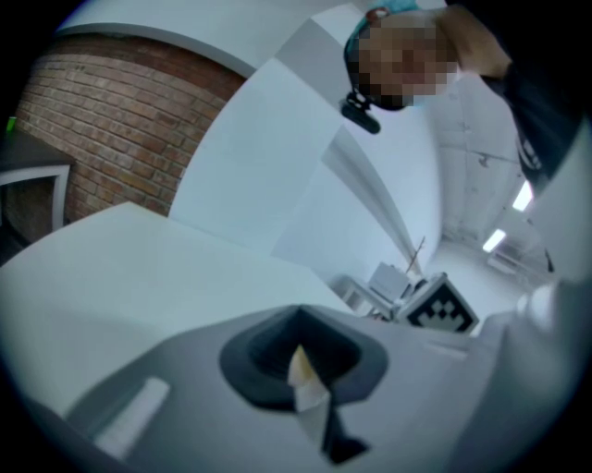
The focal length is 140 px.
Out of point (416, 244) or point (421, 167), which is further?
point (416, 244)

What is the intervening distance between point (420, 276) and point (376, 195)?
3963 mm

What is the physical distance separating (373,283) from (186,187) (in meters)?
1.32

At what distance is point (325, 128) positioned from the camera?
482 mm

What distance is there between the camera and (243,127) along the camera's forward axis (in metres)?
0.36

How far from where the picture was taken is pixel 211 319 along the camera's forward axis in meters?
0.18

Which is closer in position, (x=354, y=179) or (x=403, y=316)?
(x=403, y=316)

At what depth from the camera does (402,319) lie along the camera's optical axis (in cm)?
12.3

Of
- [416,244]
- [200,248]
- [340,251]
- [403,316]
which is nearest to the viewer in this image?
[403,316]

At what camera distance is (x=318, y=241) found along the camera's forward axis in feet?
3.02

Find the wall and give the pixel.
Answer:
[102, 128]

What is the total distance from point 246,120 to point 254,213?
0.32 metres

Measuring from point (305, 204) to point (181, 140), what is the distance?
0.67 metres

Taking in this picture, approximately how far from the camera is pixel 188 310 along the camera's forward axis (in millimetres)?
167

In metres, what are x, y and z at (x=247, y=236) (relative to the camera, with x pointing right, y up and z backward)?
(-0.187, 0.001, -0.506)

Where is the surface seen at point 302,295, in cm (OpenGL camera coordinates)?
(1.4, -17.9, -41.3)

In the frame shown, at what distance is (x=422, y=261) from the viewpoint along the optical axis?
251.4 centimetres

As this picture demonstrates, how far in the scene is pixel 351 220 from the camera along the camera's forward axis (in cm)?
100.9
